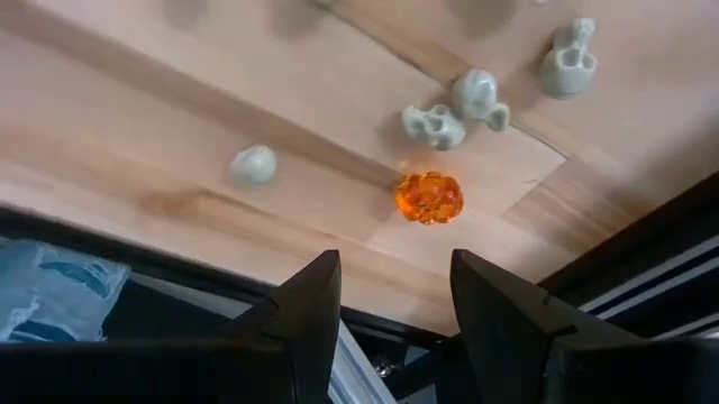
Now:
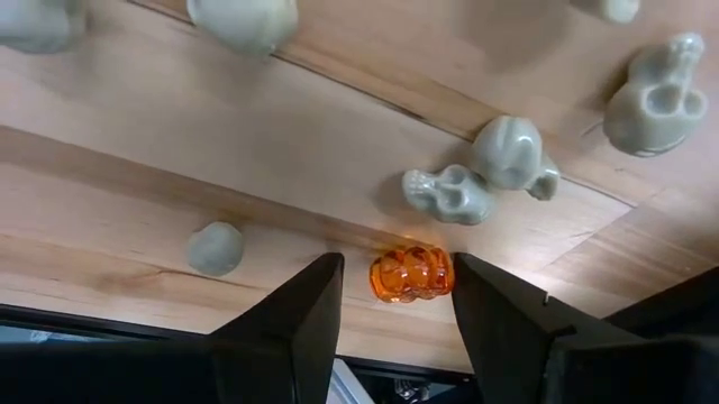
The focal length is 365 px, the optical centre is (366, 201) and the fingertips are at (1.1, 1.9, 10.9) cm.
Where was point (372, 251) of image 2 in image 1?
[372, 184]
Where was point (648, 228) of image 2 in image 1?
[584, 183]
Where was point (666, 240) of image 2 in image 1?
[601, 198]
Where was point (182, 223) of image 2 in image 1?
[231, 143]
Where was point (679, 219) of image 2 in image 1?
[603, 174]
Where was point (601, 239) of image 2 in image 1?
[548, 189]
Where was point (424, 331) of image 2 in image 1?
[410, 280]
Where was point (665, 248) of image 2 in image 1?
[601, 205]
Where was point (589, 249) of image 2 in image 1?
[538, 198]
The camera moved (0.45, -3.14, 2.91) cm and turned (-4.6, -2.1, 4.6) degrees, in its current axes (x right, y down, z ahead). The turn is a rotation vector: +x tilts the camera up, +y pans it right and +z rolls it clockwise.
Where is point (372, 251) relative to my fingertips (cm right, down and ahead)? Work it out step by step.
Same point in image 1: (372, 184)
Lens distortion: small
With the camera's turn undone = (372, 184) rotated by (4.6, 2.1, -4.6) degrees = (383, 153)
Parallax in y = 153 - 251 = -98 px
Pixels from centre = 153 - 201 = -48 px
Depth = (focal length * move down - pixels from centre * move ahead) / parallax = (365 * (-3.14) - (-48) * 2.91) / (-98) = (-1146.1 - (-139.68)) / (-98) = -1006.42 / (-98) = 10.3 cm
Right of the camera = (x - centre x) * depth / focal length = (372 - 366) * 10.3 / 365 = 0.2 cm
Down from the camera = (y - centre y) * depth / focal length = (251 - 201) * 10.3 / 365 = 1.4 cm
Offset = (right, down, depth) - fingertips = (0.2, 1.4, 10.3) - (1.1, 1.9, 10.9) = (-0.9, -0.5, -0.6) cm
Between the fingers? yes
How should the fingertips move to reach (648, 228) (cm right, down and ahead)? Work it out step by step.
Same point in image 1: (584, 183)
Lens distortion: small
With the camera's turn undone = (584, 183) rotated by (4.6, 2.1, -4.6) degrees = (601, 134)
Parallax in y = 134 - 228 = -94 px
Pixels from centre = 134 - 201 = -67 px
Depth = (focal length * move down - pixels from centre * move ahead) / parallax = (365 * (-3.14) - (-67) * 2.91) / (-94) = (-1146.1 - (-194.97)) / (-94) = -951.13 / (-94) = 10.1 cm
Right of the camera = (x - centre x) * depth / focal length = (648 - 366) * 10.1 / 365 = 7.8 cm
Down from the camera = (y - centre y) * depth / focal length = (228 - 201) * 10.1 / 365 = 0.7 cm
Offset = (right, down, depth) - fingertips = (7.8, 0.7, 10.1) - (1.1, 1.9, 10.9) = (6.7, -1.2, -0.8) cm
Between the fingers? no
